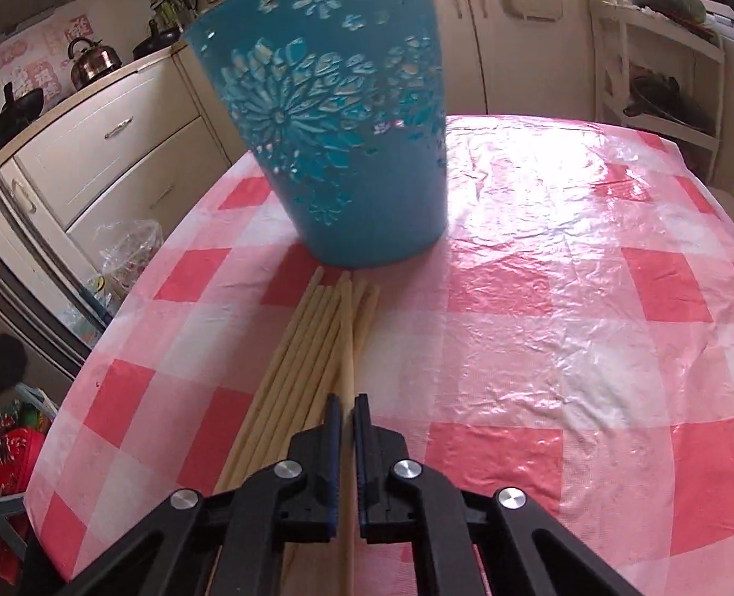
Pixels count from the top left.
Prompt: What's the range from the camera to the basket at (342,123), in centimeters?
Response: It's roughly 12.4 cm from the lens.

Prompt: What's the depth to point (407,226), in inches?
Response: That's 6.9 in.

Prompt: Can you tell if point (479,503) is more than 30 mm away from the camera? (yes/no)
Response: Yes

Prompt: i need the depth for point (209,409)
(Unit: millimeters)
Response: Somewhere near 149 mm.

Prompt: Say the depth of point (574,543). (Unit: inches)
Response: 1.8 in or so.

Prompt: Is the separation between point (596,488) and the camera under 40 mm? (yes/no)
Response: No

